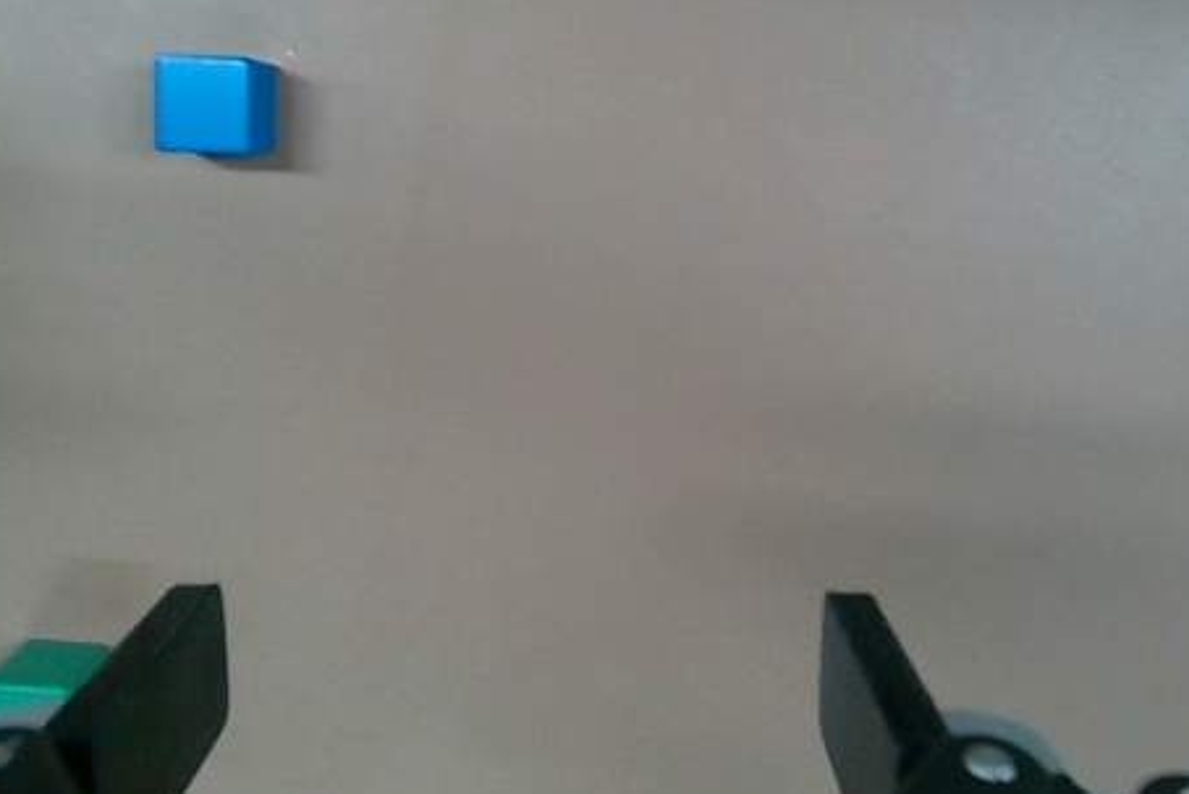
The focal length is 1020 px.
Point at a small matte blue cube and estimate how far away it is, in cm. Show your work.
Location: (213, 100)
Endpoints: (155, 104), (276, 104)
Size in the image = 276 − 155 = 121 px
Physical size ≈ 6.0 cm
Depth = focal length × physical size ÷ size in the image = 1020 × 6.0 ÷ 121 = 50.6 cm
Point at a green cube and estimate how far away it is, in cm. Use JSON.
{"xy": [45, 669], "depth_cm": 57.1}
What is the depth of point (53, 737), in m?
0.113
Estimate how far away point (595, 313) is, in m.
0.587
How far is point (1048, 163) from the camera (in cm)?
58.6
